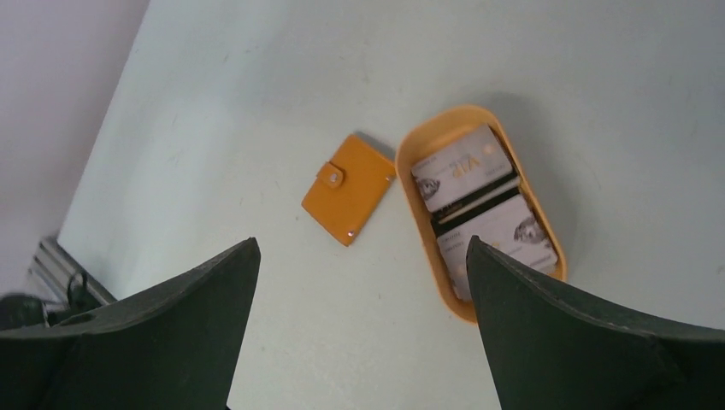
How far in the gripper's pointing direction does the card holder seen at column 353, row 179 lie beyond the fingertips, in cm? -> 19.6cm.
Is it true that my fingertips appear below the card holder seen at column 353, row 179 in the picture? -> Yes.
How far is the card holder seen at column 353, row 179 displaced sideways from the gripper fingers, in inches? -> Left 0.4in.
